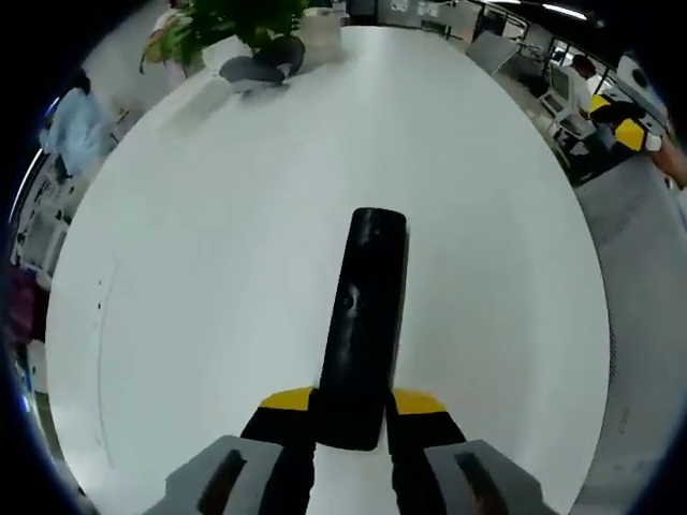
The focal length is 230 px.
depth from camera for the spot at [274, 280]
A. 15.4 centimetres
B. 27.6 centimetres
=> A
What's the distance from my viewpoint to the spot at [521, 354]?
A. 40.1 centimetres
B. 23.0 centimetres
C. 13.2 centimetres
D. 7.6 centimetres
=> C
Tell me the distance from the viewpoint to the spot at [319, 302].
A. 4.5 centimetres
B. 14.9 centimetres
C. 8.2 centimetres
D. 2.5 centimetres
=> B
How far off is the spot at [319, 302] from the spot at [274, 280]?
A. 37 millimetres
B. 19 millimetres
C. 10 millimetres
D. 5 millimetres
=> A
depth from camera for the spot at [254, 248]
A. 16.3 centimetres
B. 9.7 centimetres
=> A
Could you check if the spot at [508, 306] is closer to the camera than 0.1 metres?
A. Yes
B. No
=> B
